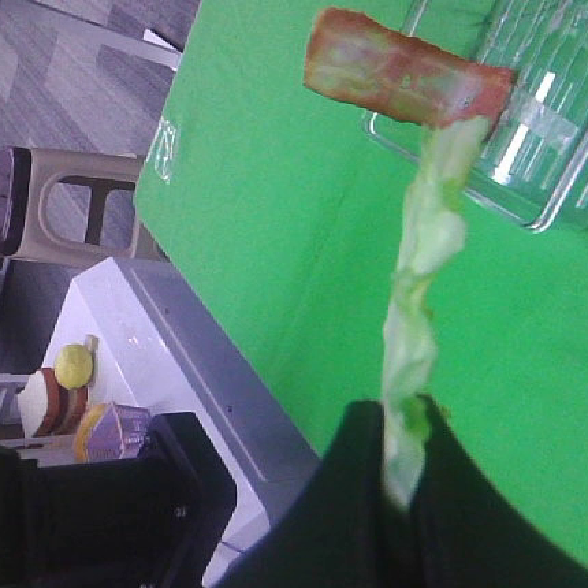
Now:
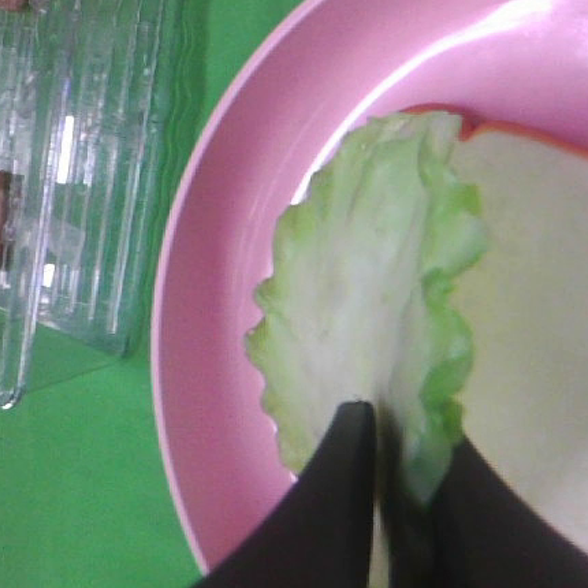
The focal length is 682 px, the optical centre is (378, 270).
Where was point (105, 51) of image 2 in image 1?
out of view
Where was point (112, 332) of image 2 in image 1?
[582, 207]
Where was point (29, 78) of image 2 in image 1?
[563, 4]
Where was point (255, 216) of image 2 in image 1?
out of view
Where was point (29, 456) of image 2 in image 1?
[467, 286]
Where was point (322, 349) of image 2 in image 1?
out of view
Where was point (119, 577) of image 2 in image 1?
[527, 389]
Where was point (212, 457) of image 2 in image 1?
out of view
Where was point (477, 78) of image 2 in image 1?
out of view
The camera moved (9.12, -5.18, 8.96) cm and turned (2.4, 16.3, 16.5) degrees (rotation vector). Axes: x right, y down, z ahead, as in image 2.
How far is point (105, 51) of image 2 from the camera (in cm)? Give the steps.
Same point in image 1: out of view, so can't triangulate
Depth by eye ≈ 25.4 cm
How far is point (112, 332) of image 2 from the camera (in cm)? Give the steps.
Same point in image 1: (582, 207)
Lens distortion: small
Corrected for the turn = (582, 207) rotated by (-2.4, -16.3, -16.5) degrees = (363, 212)
Shift in x = 363 - 112 = 251 px
Pixels from centre = 363 - 378 = -15 px
Depth = (focal length · move right - pixels from centre · move ahead) / shift = (682 · 9.12 - (-15) · 8.96) / 251 = (6219.84 - (-134.4)) / 251 = 6354.24 / 251 = 25.3 cm
